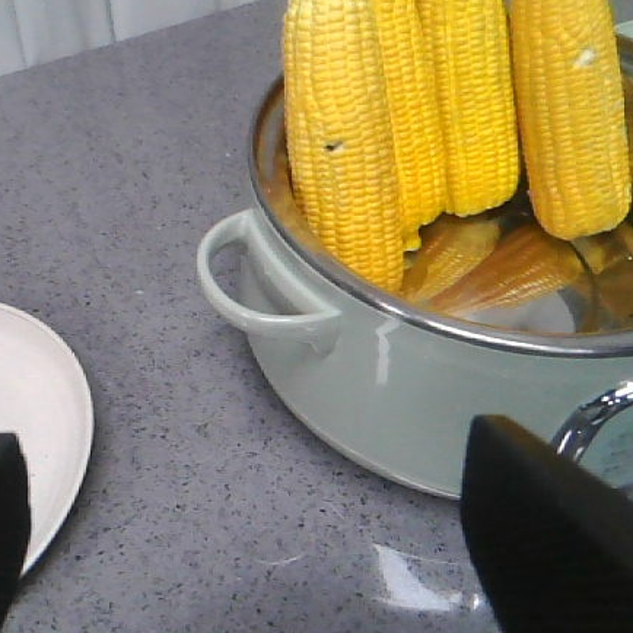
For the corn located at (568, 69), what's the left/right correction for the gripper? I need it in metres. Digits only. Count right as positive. 0.160
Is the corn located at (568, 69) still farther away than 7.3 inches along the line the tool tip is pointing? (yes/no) Yes.
